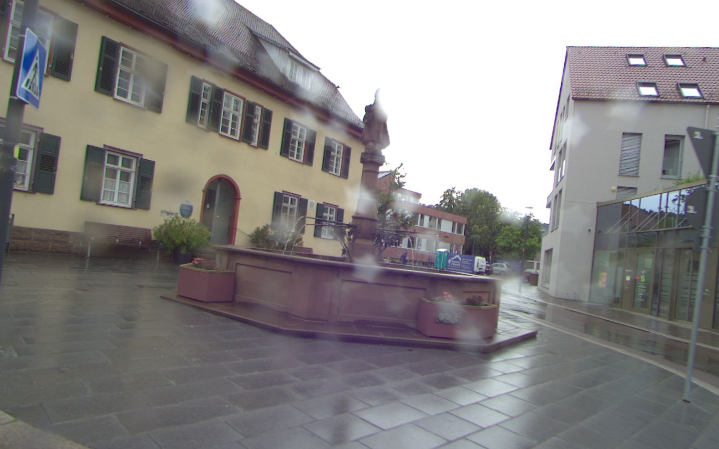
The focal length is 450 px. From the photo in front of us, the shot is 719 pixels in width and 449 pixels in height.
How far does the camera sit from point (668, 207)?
703 inches

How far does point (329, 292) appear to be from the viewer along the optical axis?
23.1ft

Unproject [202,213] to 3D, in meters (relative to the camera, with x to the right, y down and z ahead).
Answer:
(-5.61, -0.38, 16.58)

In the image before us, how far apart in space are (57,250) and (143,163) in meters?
3.51

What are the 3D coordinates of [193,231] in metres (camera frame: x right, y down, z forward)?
(-5.25, 0.22, 14.62)

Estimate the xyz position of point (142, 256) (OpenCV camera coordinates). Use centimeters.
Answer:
(-689, 99, 1479)

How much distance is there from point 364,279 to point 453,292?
59.2 inches

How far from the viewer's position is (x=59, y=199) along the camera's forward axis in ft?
42.6

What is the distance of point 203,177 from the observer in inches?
651

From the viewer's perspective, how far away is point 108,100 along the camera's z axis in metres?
13.9

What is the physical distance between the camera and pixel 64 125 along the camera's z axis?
513 inches

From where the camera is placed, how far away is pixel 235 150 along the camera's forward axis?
17.6m

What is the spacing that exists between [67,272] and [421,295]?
10.9 m

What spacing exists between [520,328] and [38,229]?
41.1ft

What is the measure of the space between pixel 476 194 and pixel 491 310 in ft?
237

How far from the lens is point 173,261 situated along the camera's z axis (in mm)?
15572

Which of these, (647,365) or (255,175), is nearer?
(647,365)

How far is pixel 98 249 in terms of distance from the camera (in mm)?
13712

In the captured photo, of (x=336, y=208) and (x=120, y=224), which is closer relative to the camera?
(x=120, y=224)

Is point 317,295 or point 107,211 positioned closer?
point 317,295

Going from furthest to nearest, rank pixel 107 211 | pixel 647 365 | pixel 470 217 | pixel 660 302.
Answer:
1. pixel 470 217
2. pixel 660 302
3. pixel 107 211
4. pixel 647 365

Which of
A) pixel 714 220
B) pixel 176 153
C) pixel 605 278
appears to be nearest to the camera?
pixel 714 220

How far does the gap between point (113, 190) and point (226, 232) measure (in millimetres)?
5248
